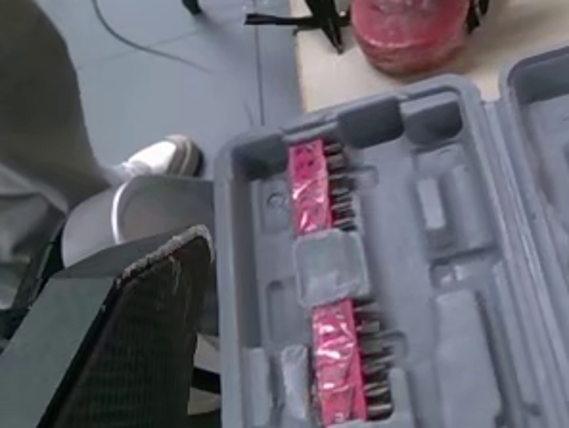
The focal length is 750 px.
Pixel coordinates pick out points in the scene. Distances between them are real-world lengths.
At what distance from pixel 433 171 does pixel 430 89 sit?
35 millimetres

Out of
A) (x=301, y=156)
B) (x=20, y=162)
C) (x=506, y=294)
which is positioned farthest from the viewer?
(x=20, y=162)

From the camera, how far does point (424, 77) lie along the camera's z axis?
0.34m

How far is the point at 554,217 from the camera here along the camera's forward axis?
274mm

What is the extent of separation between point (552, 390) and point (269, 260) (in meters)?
0.13

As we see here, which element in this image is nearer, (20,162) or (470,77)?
(470,77)

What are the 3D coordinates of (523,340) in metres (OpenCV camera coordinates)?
(0.083, 0.044, 0.254)

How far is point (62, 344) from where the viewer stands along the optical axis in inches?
2.77

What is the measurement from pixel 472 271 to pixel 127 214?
20.8cm

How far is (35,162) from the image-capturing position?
885mm

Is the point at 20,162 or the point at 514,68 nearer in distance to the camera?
the point at 514,68

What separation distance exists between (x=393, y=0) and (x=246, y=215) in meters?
0.12

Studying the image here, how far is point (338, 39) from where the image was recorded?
37.1cm

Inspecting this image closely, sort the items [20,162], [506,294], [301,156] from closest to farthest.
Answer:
1. [506,294]
2. [301,156]
3. [20,162]

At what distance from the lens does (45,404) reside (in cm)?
6.5

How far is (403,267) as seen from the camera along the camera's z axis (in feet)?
0.96

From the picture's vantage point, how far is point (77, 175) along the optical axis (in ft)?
3.02

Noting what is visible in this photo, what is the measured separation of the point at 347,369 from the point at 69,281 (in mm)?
206

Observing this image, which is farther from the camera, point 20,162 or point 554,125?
point 20,162

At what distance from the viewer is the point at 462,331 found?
0.876 ft

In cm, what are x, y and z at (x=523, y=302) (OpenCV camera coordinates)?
(8.5, 3.1, 25.8)

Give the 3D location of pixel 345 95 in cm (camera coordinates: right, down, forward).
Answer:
(3.0, -5.7, 35.7)

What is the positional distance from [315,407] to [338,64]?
172 millimetres
